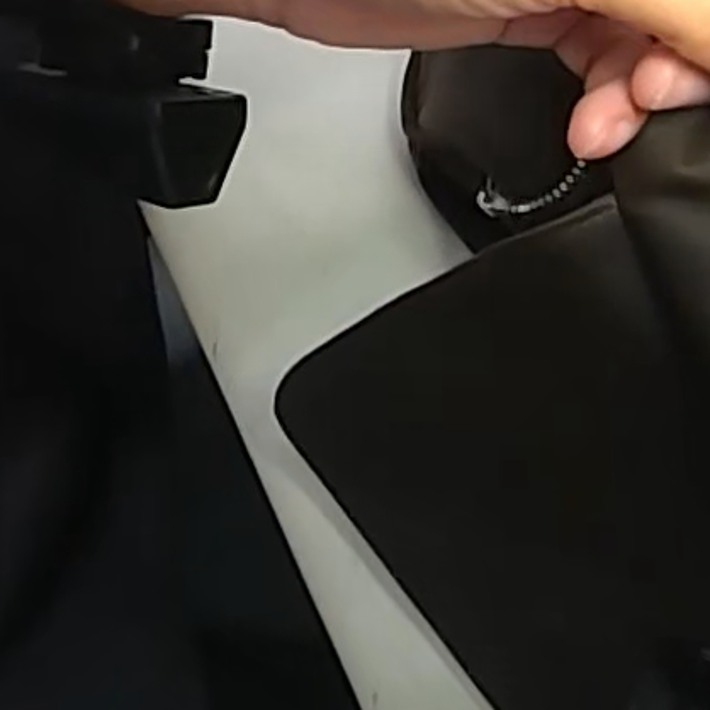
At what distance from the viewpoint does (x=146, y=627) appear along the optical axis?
1.758ft

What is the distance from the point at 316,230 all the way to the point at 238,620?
0.28 m

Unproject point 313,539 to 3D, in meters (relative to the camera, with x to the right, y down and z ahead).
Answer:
(-0.013, 0.055, 0.331)

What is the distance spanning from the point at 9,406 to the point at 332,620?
0.827 ft

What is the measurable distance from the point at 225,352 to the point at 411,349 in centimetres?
8.0

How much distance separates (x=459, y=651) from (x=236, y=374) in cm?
10.6

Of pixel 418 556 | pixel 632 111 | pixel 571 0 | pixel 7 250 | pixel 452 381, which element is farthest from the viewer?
pixel 7 250

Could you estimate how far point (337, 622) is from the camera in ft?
1.09

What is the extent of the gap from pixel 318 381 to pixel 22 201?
25.8 centimetres

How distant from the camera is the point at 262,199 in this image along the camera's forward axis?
339 millimetres

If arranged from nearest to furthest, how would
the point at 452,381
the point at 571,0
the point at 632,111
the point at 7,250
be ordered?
the point at 571,0 → the point at 632,111 → the point at 452,381 → the point at 7,250

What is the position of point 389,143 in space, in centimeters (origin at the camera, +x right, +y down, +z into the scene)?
(1.1, -7.0, 34.0)

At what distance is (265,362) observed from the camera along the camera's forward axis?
0.34 m

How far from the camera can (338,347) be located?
289 mm

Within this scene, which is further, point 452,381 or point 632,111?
point 452,381

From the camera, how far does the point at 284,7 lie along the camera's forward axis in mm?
225

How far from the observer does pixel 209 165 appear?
26.6cm

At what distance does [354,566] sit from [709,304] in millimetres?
154

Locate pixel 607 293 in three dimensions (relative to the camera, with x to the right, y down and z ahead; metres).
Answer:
(0.057, -0.014, 0.234)

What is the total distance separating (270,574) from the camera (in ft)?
1.82

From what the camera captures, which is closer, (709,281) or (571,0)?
(571,0)

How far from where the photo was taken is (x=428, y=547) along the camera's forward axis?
31.7 centimetres

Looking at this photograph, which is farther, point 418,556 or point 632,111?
point 418,556
